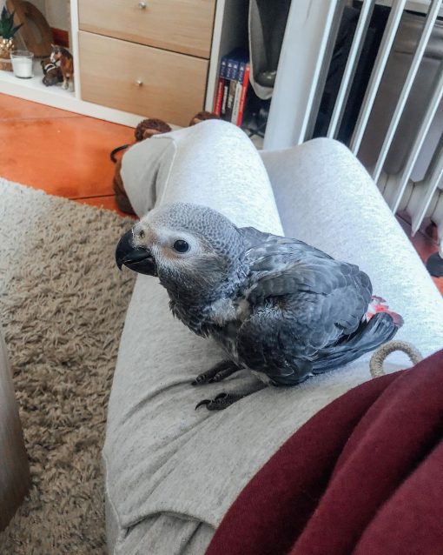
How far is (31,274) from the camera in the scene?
124 centimetres

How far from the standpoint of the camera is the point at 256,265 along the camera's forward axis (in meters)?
0.61

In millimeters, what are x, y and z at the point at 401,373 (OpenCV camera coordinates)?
(163, 87, 410)

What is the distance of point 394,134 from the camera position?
1.45 m

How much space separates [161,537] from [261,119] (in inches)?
66.3

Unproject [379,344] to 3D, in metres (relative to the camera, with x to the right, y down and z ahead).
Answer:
(0.21, 0.09, 0.60)

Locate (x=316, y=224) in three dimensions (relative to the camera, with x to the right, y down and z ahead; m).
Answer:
(0.19, -0.10, 0.89)

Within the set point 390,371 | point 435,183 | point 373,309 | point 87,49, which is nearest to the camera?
point 390,371

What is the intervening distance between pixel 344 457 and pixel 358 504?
5cm

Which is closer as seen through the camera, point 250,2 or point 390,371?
point 390,371

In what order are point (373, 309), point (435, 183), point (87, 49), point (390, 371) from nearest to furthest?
point (390, 371) → point (373, 309) → point (435, 183) → point (87, 49)

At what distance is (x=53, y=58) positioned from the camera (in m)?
2.08

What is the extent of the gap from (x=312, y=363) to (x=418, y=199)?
3.82 ft

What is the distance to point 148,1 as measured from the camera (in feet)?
5.56

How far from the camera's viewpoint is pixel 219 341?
0.61 meters

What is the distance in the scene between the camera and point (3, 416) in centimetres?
66

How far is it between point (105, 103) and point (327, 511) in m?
2.01

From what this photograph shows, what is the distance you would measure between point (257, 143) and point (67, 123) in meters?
0.85

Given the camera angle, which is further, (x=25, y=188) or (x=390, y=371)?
(x=25, y=188)

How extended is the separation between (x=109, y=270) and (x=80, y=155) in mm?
750

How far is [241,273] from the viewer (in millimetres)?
601

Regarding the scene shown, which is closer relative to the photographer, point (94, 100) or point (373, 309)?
point (373, 309)

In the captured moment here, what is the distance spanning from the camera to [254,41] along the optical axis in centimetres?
159
